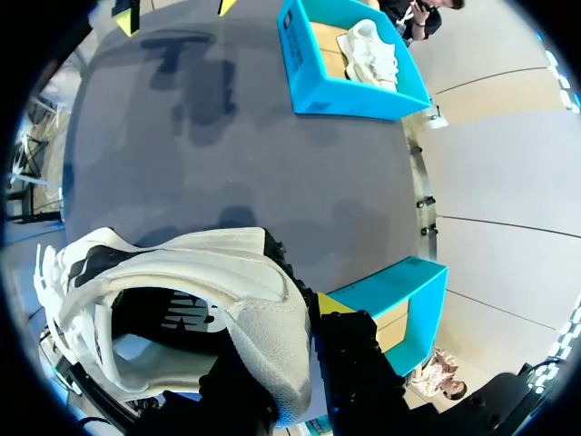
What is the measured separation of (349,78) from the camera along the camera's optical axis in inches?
14.98

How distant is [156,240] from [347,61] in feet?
2.089

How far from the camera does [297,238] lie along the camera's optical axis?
15.21 inches

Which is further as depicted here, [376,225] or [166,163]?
[376,225]

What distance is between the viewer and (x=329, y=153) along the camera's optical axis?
392mm

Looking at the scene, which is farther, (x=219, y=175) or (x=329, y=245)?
(x=329, y=245)

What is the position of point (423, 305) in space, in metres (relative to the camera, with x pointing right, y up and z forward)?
(0.377, -0.258, 0.474)

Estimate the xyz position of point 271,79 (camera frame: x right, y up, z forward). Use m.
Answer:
(-0.069, 0.315, 0.329)

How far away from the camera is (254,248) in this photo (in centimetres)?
11.4

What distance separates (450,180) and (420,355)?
1.442 meters

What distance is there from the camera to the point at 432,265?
414 mm

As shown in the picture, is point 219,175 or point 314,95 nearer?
point 314,95

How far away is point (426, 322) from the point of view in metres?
0.460

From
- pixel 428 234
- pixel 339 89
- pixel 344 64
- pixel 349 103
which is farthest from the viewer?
pixel 428 234

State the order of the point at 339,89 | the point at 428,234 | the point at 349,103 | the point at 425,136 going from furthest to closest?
1. the point at 428,234
2. the point at 425,136
3. the point at 349,103
4. the point at 339,89

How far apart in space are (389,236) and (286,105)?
40.9 cm

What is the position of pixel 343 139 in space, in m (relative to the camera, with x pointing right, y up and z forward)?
(0.092, 0.191, 0.400)

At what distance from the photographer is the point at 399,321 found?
534 mm

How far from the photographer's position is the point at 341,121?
1.295ft

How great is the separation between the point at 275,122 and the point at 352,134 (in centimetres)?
18.3

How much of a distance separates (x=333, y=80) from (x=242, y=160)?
0.216 meters

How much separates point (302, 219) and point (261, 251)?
27.6cm

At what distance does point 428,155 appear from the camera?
1.392m
